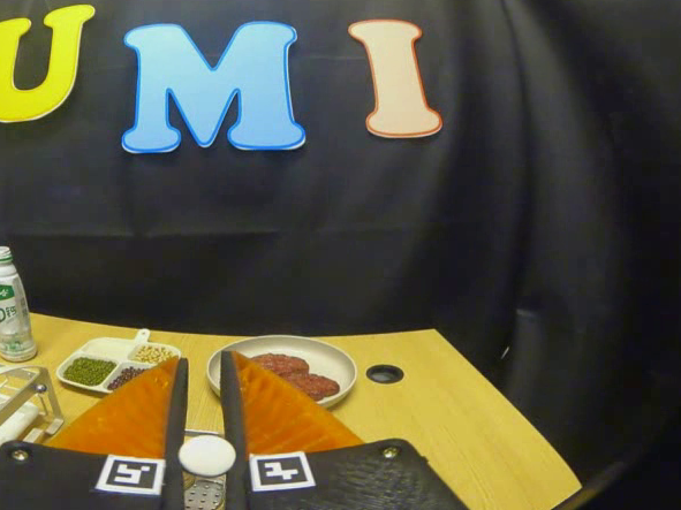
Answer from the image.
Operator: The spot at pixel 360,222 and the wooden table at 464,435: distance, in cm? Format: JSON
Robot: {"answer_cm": 48.8}
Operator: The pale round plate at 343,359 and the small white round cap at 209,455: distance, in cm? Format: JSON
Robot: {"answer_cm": 46.6}
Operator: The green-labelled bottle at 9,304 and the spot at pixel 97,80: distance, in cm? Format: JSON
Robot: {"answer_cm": 51.4}
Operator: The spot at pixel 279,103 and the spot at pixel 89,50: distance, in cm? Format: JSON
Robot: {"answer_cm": 41.2}
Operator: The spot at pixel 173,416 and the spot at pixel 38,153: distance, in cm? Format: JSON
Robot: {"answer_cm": 73.6}
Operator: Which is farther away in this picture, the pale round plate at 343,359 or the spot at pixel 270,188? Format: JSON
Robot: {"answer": "spot at pixel 270,188"}
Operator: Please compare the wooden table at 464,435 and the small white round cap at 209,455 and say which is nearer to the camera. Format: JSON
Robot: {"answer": "small white round cap"}
